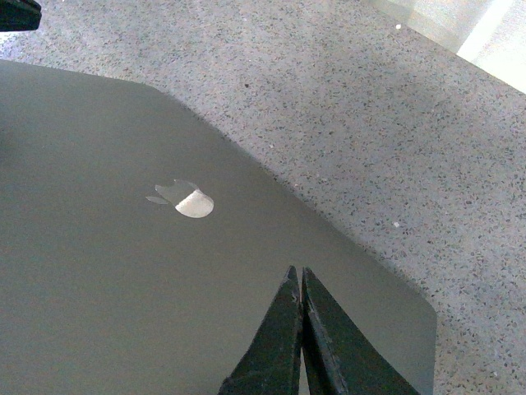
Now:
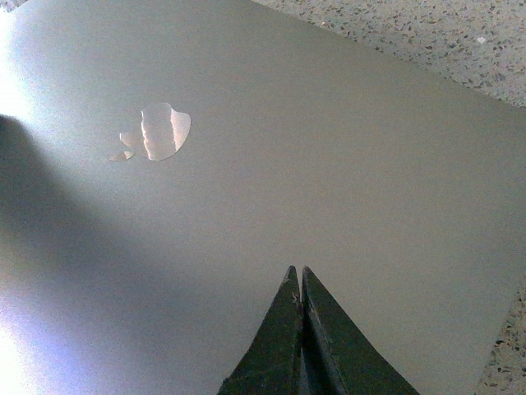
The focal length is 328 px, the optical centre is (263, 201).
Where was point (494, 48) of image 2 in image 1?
[403, 233]
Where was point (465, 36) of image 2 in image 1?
[387, 219]
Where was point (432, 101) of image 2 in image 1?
[357, 267]
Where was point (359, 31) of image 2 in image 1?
[320, 197]
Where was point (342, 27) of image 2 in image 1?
[308, 191]
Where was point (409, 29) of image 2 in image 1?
[352, 204]
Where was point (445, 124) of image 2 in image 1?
[362, 287]
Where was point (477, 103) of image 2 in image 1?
[385, 274]
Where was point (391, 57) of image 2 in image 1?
[337, 224]
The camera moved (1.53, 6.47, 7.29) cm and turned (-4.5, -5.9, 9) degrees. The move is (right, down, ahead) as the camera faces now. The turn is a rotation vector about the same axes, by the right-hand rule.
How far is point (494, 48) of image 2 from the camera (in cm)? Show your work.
Match in image 1: (403, 233)
Lens distortion: small
Corrected for the turn = (403, 233) rotated by (4.5, 5.9, -9) degrees = (446, 182)
Parallax in y = 182 - 48 = 134 px
Pixels from centre = 182 - 201 = -19 px
Depth = (focal length * move down - pixels from centre * move ahead) / parallax = (328 * 6.47 - (-19) * 7.29) / 134 = (2122.16 - (-138.51)) / 134 = 2260.67 / 134 = 16.9 cm
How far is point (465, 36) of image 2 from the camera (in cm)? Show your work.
Match in image 1: (387, 219)
Lens distortion: small
Corrected for the turn = (387, 219) rotated by (4.5, 5.9, -9) degrees = (427, 170)
Parallax in y = 170 - 36 = 134 px
Pixels from centre = 170 - 201 = -31 px
Depth = (focal length * move down - pixels from centre * move ahead) / parallax = (328 * 6.47 - (-31) * 7.29) / 134 = (2122.16 - (-225.99)) / 134 = 2348.15 / 134 = 17.5 cm
